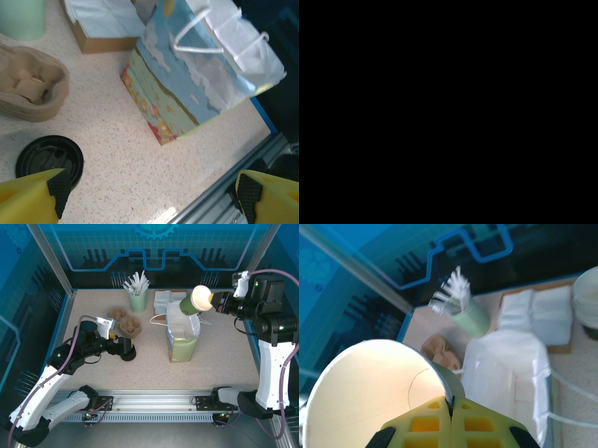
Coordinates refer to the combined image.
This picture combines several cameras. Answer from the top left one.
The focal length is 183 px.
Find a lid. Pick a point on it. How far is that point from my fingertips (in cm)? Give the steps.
Where the fingertips would meet: at (151, 178), depth ≈ 9.3 cm
Lid: at (49, 161), depth ≈ 28.0 cm
Forward = object depth − fingertip depth = 28.0 − 9.3 = 18.7 cm
Right of the fingertips ≈ -15.7 cm
Down from the fingertips ≈ 4.3 cm
Distance = √(forward² + right² + down²) = √(18.7² + (-15.7)² + 4.3²) = 24.8 cm
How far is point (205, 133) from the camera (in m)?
0.529
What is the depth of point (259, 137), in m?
0.637
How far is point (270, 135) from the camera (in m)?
0.676
